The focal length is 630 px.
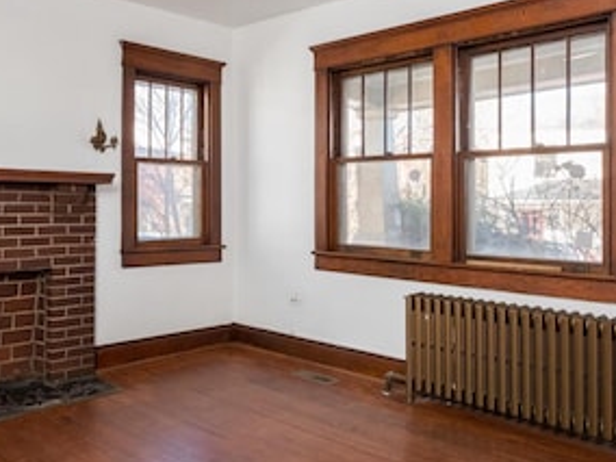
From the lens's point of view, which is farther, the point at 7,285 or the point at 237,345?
the point at 237,345

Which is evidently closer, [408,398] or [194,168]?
[408,398]

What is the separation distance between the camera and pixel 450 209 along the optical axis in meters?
4.39

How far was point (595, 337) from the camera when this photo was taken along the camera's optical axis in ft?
11.8

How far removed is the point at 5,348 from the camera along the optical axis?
4309mm

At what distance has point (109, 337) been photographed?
15.9 ft

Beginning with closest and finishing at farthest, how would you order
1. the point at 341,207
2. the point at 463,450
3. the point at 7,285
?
the point at 463,450, the point at 7,285, the point at 341,207

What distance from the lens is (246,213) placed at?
5.76 m

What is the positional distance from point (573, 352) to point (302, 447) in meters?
1.60

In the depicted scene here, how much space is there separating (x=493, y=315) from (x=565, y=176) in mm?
955

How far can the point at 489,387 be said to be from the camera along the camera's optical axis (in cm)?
400

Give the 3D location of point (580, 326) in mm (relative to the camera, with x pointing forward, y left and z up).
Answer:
(3654, -1485, -521)

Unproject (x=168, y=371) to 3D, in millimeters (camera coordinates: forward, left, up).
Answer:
(4822, 1098, -1087)

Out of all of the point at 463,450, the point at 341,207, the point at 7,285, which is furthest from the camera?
the point at 341,207

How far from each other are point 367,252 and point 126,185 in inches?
78.4

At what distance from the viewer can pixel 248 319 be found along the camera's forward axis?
5.75 meters

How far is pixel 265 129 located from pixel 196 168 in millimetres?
716

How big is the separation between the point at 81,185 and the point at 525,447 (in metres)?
3.40

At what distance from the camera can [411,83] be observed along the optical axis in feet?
15.5

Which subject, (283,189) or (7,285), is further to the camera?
(283,189)

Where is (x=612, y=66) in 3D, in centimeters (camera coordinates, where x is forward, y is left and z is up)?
(370, -170, 94)

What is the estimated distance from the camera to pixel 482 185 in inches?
172

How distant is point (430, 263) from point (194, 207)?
2230mm
